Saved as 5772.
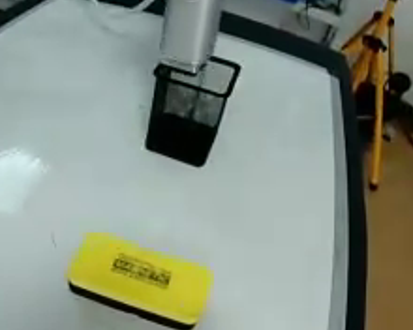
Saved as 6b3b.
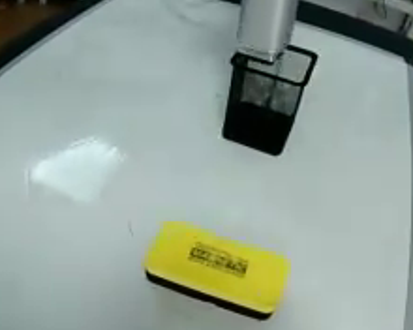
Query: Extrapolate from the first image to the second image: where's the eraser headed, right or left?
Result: Right
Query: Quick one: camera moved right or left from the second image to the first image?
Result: Right
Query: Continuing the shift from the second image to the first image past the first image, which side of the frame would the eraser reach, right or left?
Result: Left
